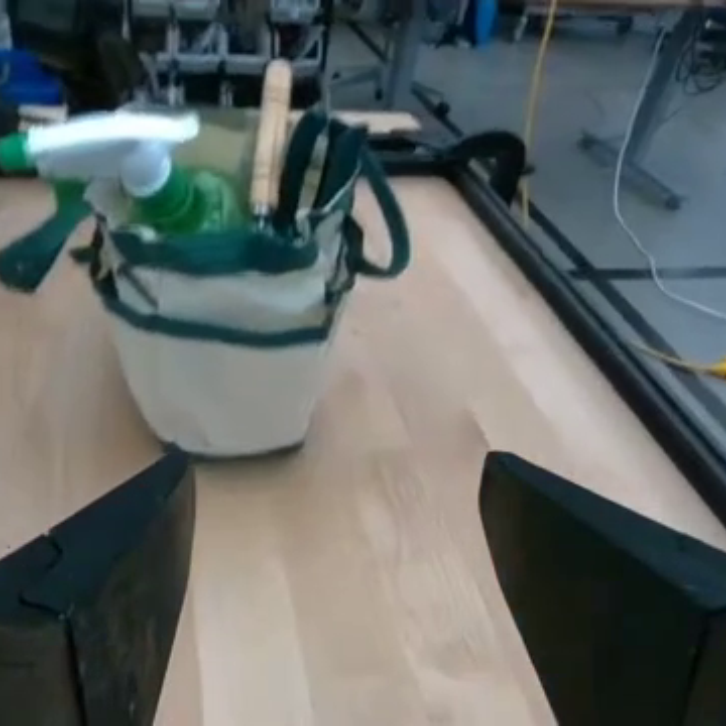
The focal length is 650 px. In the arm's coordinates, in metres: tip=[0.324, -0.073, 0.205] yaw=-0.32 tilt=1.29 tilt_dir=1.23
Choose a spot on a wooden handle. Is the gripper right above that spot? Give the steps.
Wooden handle: pixel (275, 103)
Where the gripper would land: below the picture
Offset right in the picture ~ -0.007 m
Offset up in the picture ~ 0.329 m
Picture right, in the arm's axes = (cos(yaw), sin(yaw)) = (cos(-0.32), sin(-0.32)) = (0.949, -0.315)
Picture up, in the arm's axes = (-sin(yaw), cos(yaw)) = (0.315, 0.949)
Move = offset right * picture right + offset up * picture up = -0.007 * (0.949, -0.315) + 0.329 * (0.315, 0.949) = (0.097, 0.314) m
Target = tip + move = (0.324, -0.073) + (0.097, 0.314) = (0.421, 0.241) m
Distance to move = sqrt(0.097**2 + 0.314**2) = 0.329 m
Lined up (within 0.02 m)? 0.329 >= 0.02, so no
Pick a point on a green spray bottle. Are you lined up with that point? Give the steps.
Green spray bottle: pixel (113, 144)
Where the gripper would land: below the picture
Offset right in the picture ~ -0.083 m
Offset up in the picture ~ 0.233 m
Picture right, in the arm's axes = (cos(yaw), sin(yaw)) = (cos(-0.32), sin(-0.32)) = (0.949, -0.315)
Picture up, in the arm's axes = (-sin(yaw), cos(yaw)) = (0.315, 0.949)
Move = offset right * picture right + offset up * picture up = -0.083 * (0.949, -0.315) + 0.233 * (0.315, 0.949) = (-0.005, 0.247) m
Target = tip + move = (0.324, -0.073) + (-0.005, 0.247) = (0.319, 0.174) m
Distance to move = sqrt((-0.005)**2 + 0.247**2) = 0.247 m
Lined up (within 0.02 m)? 0.247 >= 0.02, so no
